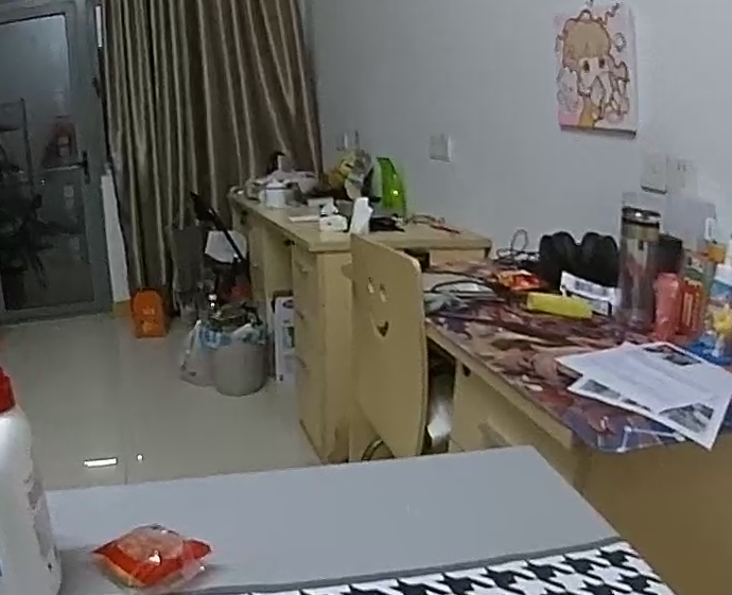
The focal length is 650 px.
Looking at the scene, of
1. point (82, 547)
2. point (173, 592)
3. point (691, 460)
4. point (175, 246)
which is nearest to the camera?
point (173, 592)

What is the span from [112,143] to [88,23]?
818 mm

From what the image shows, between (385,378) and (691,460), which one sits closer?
(691,460)

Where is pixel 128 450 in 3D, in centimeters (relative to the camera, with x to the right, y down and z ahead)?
(-82.3, 52.3, 211.5)

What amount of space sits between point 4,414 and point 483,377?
2.254 feet

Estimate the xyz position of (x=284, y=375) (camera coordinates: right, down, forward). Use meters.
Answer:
(-0.341, 0.331, 2.713)

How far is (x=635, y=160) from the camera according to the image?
1.357 metres

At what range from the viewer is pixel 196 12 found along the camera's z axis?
3506 mm

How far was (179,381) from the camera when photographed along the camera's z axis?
2746mm

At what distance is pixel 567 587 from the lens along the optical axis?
436 mm

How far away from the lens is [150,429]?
7.514 feet

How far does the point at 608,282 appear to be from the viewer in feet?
4.216

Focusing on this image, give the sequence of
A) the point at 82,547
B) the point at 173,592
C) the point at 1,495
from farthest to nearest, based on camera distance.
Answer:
the point at 82,547 > the point at 173,592 > the point at 1,495

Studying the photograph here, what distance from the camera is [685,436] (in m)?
0.713

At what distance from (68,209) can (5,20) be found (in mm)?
1309

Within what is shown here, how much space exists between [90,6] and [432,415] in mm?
3478

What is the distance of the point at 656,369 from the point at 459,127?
141.0 cm

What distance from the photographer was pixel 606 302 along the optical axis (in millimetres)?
1208

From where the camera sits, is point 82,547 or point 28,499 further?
point 82,547

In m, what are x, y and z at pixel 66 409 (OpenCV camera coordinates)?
(-1.216, 0.434, 2.426)

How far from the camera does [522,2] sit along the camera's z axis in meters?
1.684

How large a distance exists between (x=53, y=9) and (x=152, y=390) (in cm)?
251.3

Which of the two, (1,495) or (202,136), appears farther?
(202,136)
